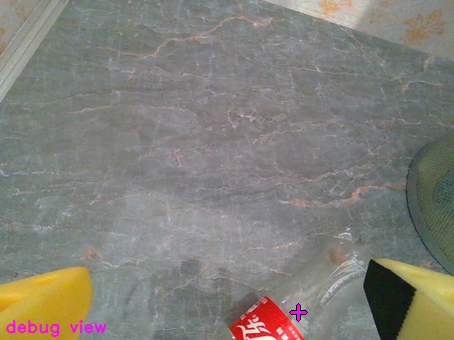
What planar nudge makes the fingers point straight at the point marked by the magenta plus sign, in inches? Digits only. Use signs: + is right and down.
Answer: (3.0, 7.6)
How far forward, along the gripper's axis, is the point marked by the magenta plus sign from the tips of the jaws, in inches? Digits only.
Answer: 5.2
